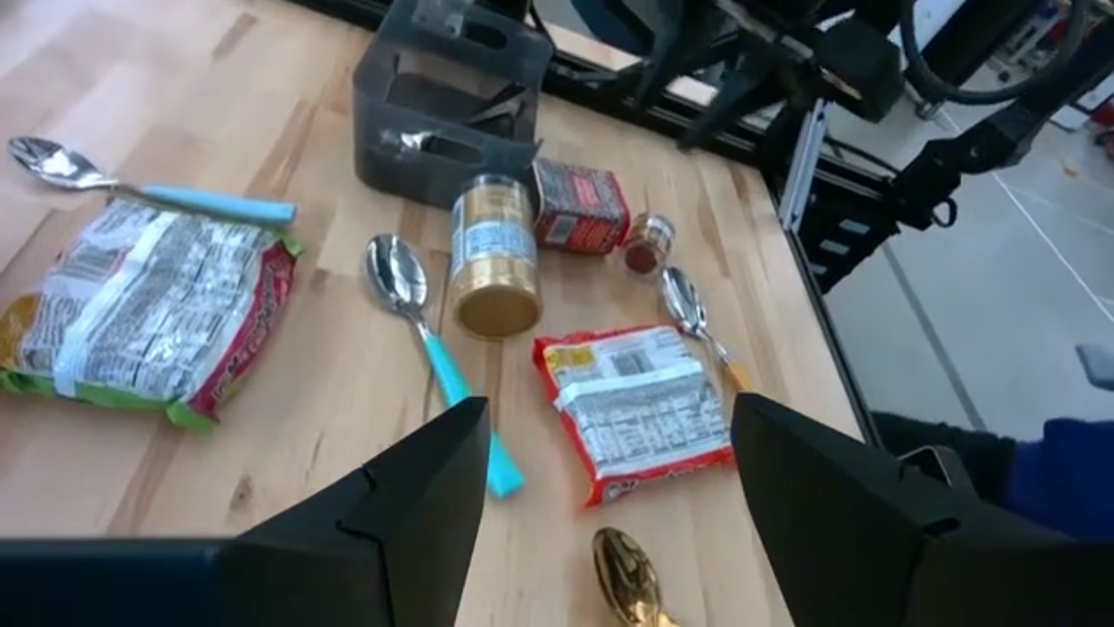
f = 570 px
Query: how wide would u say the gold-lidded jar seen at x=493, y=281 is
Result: 5.4 cm
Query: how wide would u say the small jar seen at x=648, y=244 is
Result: 3.9 cm
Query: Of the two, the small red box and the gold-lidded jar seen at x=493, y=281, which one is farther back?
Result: The small red box
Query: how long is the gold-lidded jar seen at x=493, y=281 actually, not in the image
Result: 11.8 cm
